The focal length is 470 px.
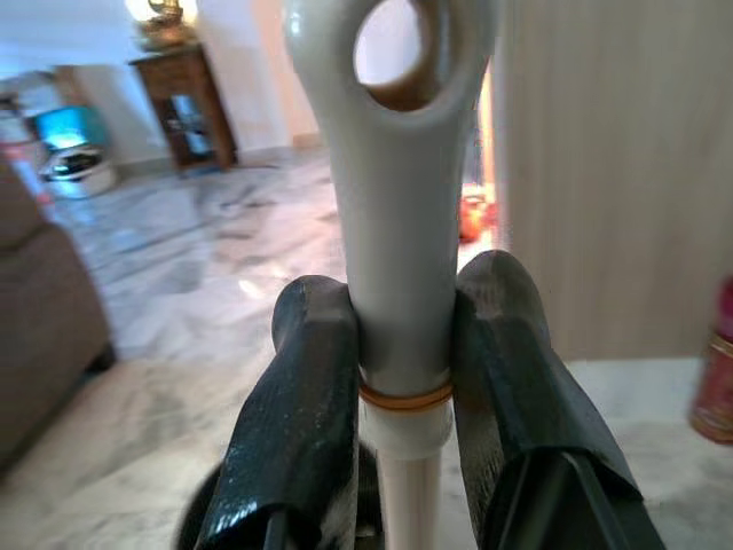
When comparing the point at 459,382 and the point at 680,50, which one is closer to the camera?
the point at 459,382

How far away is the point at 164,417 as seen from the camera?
47.12 inches

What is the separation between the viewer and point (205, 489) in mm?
577

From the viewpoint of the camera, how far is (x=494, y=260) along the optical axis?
99 millimetres

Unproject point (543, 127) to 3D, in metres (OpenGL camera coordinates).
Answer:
(0.305, 0.254, -0.813)

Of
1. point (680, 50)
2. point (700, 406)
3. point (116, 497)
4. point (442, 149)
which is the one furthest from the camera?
point (116, 497)

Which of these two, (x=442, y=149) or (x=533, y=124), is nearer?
(x=442, y=149)

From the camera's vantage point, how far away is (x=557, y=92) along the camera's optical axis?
0.790 meters

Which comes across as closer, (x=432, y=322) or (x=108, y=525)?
(x=432, y=322)

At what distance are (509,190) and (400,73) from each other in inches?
33.72

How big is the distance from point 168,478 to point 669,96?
1236 mm

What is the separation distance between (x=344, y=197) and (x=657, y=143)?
91.6cm

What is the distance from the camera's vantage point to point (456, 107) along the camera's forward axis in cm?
6.4

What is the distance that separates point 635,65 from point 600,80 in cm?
5.7

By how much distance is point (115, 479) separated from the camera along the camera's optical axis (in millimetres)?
1053

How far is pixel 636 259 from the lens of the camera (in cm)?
89.9

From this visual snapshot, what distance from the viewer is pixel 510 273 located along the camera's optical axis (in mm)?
93

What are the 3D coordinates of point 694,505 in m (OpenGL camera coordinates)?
(0.554, -0.397, -0.787)

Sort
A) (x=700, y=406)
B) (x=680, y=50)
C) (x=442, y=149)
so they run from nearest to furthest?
(x=442, y=149) → (x=680, y=50) → (x=700, y=406)

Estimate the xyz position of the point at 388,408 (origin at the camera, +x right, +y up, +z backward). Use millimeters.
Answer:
(4, -29, -98)

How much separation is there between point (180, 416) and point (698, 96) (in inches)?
51.16

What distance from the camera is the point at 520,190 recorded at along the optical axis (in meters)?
0.865
